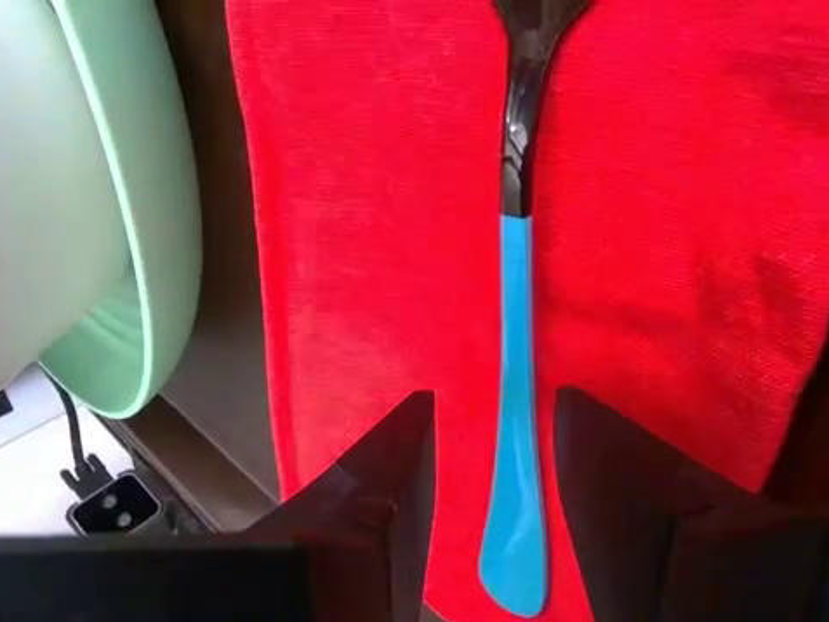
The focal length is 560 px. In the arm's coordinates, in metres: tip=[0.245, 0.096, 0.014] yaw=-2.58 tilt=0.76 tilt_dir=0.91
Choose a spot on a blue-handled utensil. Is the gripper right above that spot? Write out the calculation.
Blue-handled utensil: pixel (513, 433)
Going straight down, the gripper lands at: (518, 386)
Offset right in the image ≈ 0.001 m
Offset up in the image ≈ -0.012 m
Image right, in the arm's axes = (cos(yaw), sin(yaw)) = (cos(-2.58), sin(-2.58)) = (-0.846, -0.533)
Image up, in the arm's axes = (-sin(yaw), cos(yaw)) = (0.533, -0.846)
Move = offset right × image right + offset up × image up = 0.001 × (-0.846, -0.533) + (-0.012) × (0.533, -0.846) = (-0.007, 0.010) m
New position = tip + move = (0.245, 0.096) + (-0.007, 0.010) = (0.238, 0.106) m
Length of the move = √((-0.007)² + 0.010²) = 0.012 m
Lined up (within 0.02 m)? 0.012 < 0.02, so yes
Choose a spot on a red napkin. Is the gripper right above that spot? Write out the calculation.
Red napkin: pixel (376, 207)
Going straight down, the gripper lands at: (518, 386)
Offset right in the image ≈ -0.040 m
Offset up in the image ≈ 0.028 m
Image right, in the arm's axes = (cos(yaw), sin(yaw)) = (cos(-2.58), sin(-2.58)) = (-0.846, -0.533)
Image up, in the arm's axes = (-sin(yaw), cos(yaw)) = (0.533, -0.846)
Move = offset right × image right + offset up × image up = -0.040 × (-0.846, -0.533) + 0.028 × (0.533, -0.846) = (0.049, -0.002) m
New position = tip + move = (0.245, 0.096) + (0.049, -0.002) = (0.294, 0.094) m
Length of the move = √(0.049² + (-0.002)²) = 0.049 m
Lined up (within 0.02 m)? 0.049 ≥ 0.02, so no
